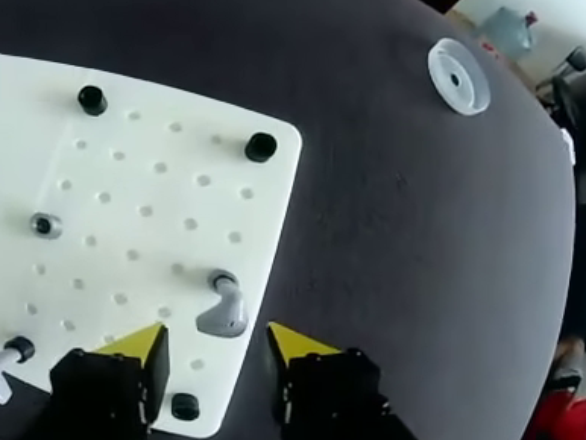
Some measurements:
What is the range offset of the spot at pixel (474, 278) behind the spot at pixel (178, 157)?
(A) 2.6 inches (B) 1.7 inches

A

Pick the farther one: the spot at pixel (193, 367) or the spot at pixel (298, 220).
(A) the spot at pixel (193, 367) (B) the spot at pixel (298, 220)

B

In this image, is the spot at pixel (424, 225) over 10 inches away from the camera?
(A) No (B) Yes

A

How far from the camera would you say the spot at pixel (390, 245) is?
(A) 6.8 inches (B) 12.0 inches (C) 3.9 inches

A

